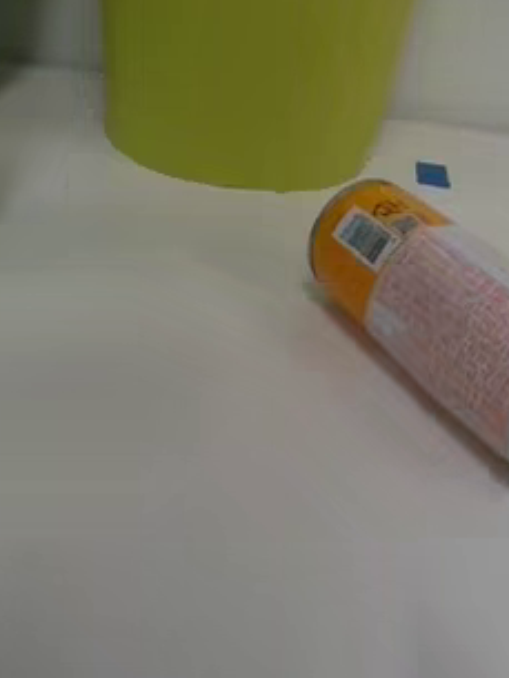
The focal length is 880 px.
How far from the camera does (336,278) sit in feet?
1.115

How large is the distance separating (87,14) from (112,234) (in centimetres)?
25.7

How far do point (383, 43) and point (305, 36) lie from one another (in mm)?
54

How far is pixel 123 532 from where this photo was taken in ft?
0.810

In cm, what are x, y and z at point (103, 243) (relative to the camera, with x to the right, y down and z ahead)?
(-6.8, -4.3, 38.8)

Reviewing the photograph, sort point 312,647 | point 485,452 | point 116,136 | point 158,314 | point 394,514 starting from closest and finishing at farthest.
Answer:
1. point 312,647
2. point 394,514
3. point 485,452
4. point 158,314
5. point 116,136

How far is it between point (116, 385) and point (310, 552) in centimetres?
9.2

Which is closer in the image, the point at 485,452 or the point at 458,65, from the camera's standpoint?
the point at 485,452

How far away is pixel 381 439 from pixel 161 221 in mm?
173

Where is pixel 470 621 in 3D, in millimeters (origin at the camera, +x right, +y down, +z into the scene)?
(56, 74, 237)

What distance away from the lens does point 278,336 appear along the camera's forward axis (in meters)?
0.342

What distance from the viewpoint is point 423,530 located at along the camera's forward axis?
26.3 centimetres

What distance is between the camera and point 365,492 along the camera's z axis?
274mm

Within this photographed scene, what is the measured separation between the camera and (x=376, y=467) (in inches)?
11.20

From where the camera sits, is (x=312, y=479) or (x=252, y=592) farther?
(x=312, y=479)

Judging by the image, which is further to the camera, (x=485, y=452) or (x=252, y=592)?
(x=485, y=452)

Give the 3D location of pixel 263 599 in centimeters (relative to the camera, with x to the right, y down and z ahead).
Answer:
(0.2, 6.7, 23.4)

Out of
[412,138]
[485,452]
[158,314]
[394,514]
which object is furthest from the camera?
[412,138]

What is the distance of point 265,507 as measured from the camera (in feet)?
0.860

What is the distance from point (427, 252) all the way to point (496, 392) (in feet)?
0.197

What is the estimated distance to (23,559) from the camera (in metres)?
0.234

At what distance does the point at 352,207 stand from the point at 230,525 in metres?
0.140

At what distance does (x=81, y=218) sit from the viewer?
1.335ft
